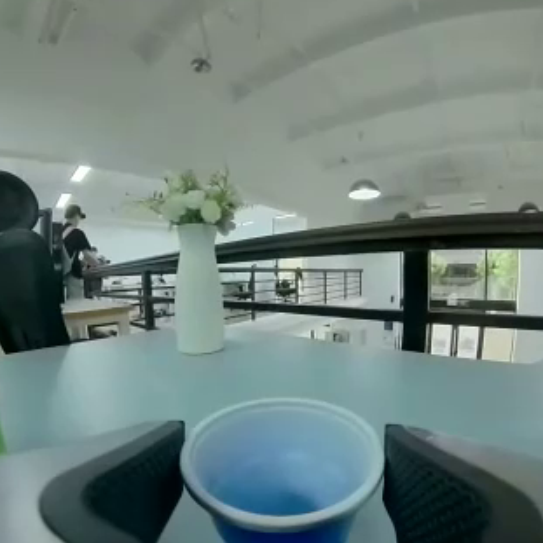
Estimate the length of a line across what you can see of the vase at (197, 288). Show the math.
Physical size ≈ 8.3 cm
Endpoints: (177, 288), (220, 288)
Size in the image = 220 − 177 = 43 px
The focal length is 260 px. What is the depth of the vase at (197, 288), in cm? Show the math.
Depth = focal length × physical size ÷ size in the image = 260 × 8.3 ÷ 43 = 50.2 cm
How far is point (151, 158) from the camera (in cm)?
283.4
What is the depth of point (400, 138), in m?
4.016
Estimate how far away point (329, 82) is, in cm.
318.9
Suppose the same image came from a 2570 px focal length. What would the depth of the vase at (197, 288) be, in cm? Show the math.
Depth = focal length × physical size ÷ size in the image = 2570 × 8.3 ÷ 43 = 496.1 cm
